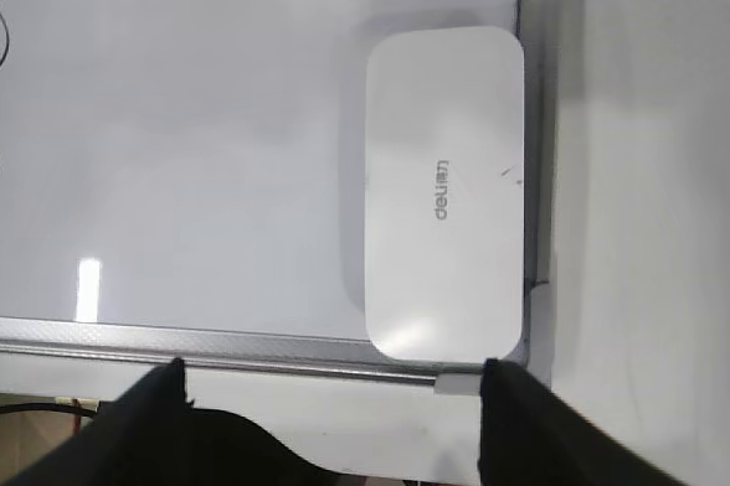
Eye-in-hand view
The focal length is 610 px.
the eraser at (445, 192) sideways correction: right 4.7 cm
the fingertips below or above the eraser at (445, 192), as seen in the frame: below
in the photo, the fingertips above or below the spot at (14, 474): above
